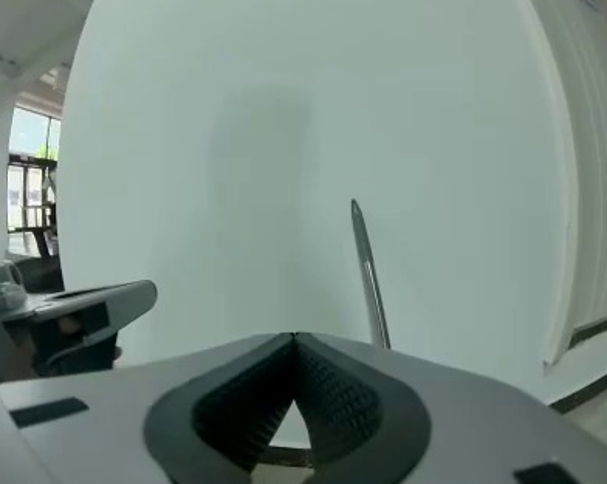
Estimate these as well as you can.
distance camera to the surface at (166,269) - 50 centimeters
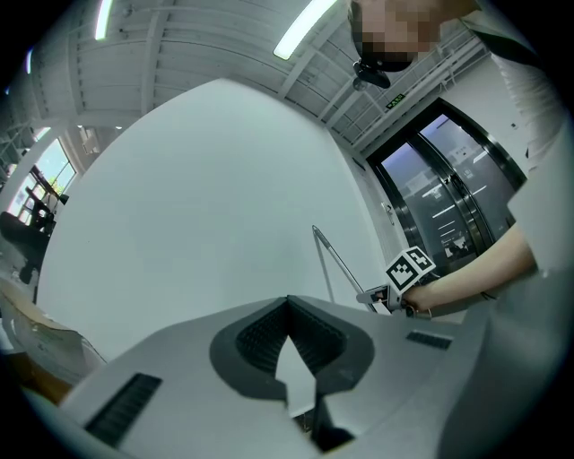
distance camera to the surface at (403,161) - 174 centimeters
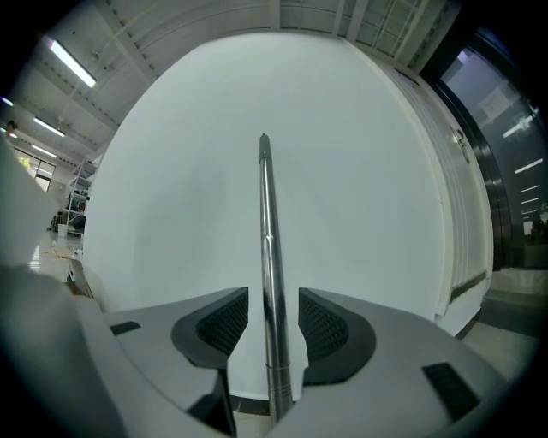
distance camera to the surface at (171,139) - 34 centimeters
